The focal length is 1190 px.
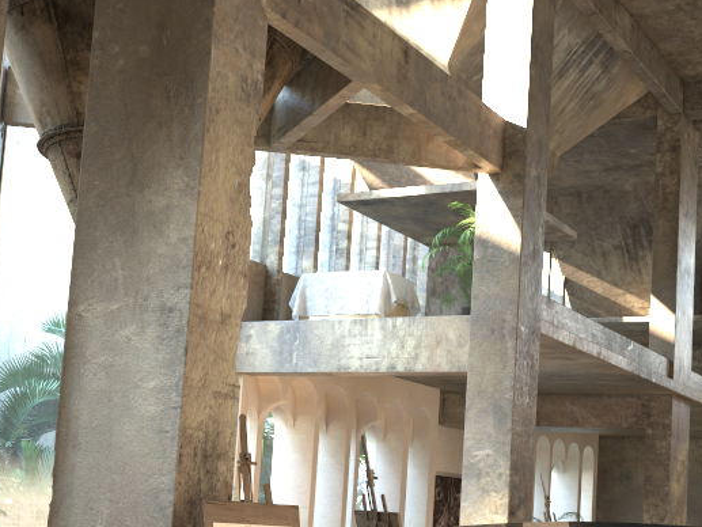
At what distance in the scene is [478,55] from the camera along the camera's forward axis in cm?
1742

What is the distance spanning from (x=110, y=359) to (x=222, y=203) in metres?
1.30

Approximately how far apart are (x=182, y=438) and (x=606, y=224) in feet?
67.1

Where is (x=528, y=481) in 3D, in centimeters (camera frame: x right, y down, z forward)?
(213, 261, 1415)

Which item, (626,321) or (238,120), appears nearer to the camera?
(238,120)

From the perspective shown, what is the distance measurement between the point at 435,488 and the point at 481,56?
855 cm

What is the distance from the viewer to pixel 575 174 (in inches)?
996

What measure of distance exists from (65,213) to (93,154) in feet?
167

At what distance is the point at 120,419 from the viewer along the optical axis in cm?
789

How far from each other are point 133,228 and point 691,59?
1446 cm

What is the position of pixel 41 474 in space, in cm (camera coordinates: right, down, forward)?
(-1342, 915, 5097)

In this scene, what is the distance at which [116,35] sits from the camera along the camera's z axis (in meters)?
8.62

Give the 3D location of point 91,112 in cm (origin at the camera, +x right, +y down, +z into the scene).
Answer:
(-184, -107, 859)

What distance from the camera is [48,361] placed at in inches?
2149

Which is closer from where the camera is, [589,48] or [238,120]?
[238,120]

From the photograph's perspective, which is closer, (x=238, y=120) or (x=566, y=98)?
(x=238, y=120)

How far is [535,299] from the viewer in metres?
14.6

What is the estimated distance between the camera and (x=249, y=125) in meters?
8.46

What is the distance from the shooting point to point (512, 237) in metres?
14.3

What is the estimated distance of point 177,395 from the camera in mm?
7679

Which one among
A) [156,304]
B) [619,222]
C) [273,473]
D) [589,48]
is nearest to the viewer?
[156,304]

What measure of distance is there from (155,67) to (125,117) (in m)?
0.40

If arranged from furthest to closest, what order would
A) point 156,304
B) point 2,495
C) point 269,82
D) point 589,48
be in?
point 2,495
point 589,48
point 269,82
point 156,304
